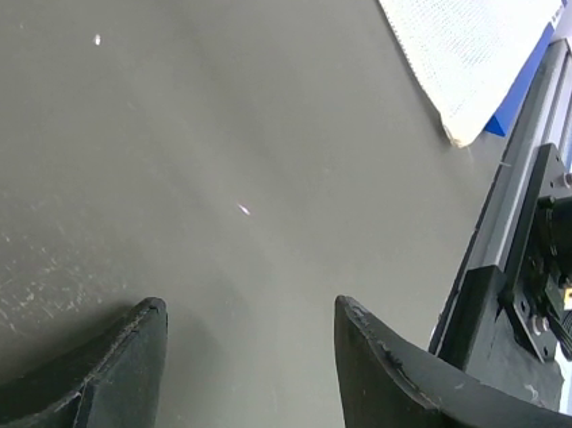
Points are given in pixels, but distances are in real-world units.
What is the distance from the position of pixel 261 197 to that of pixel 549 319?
25.1 centimetres

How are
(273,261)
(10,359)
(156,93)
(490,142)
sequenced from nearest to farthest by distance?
(10,359) → (156,93) → (273,261) → (490,142)

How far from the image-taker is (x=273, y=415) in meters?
0.179

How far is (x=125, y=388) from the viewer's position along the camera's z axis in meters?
0.102

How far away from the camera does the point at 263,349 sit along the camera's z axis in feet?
0.595

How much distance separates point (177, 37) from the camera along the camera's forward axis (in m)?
0.181

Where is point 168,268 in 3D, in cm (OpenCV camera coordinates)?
(-3.6, 1.6, 15.8)

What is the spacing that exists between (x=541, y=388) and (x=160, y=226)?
0.973ft

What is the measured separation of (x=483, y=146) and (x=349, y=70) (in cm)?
15.0

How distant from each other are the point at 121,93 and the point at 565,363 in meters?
0.384

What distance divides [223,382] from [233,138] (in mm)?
85

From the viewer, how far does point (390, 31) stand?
30.0cm

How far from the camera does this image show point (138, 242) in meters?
0.152

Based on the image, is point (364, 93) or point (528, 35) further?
point (528, 35)

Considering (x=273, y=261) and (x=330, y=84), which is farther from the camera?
(x=330, y=84)

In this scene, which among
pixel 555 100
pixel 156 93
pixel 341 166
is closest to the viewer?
pixel 156 93

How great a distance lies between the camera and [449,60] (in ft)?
1.103

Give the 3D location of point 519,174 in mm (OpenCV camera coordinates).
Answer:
(173, -29, 408)

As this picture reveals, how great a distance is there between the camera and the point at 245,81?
0.203m

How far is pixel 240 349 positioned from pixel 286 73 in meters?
0.115

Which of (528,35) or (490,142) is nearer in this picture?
(490,142)

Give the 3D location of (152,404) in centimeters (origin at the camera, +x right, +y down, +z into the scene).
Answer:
(-3.4, 4.8, 12.8)

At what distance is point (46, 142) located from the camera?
5.39 inches
